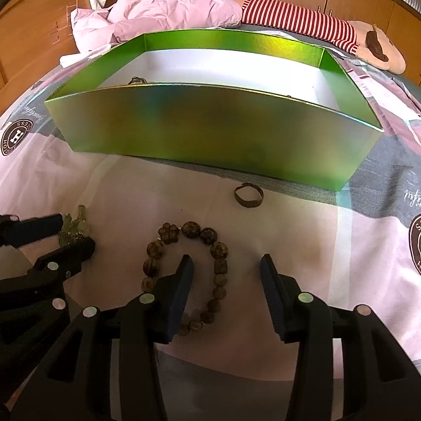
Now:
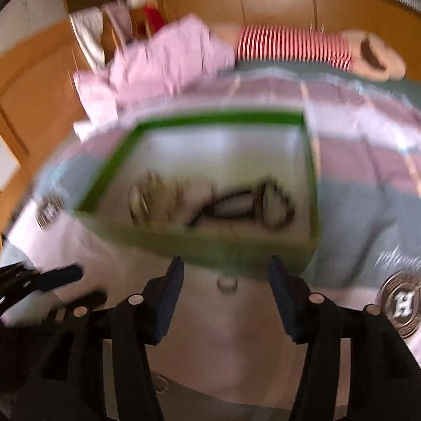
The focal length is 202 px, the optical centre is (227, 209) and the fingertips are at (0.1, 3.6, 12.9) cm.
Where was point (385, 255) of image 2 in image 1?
[410, 194]
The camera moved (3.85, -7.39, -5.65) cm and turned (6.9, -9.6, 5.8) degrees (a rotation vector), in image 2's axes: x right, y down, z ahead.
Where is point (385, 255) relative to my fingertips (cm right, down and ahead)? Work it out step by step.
Match in image 1: (410, 194)
Lens distortion: too large to triangulate
Depth ≈ 17.5 cm
Right of the camera ≈ 18.3 cm
Down from the camera ≈ 5.4 cm
Offset = (right, down, depth) − fingertips = (18.3, 5.4, 17.5) − (0.1, 3.6, 12.9) = (18.2, 1.8, 4.6) cm
Between the fingers? no
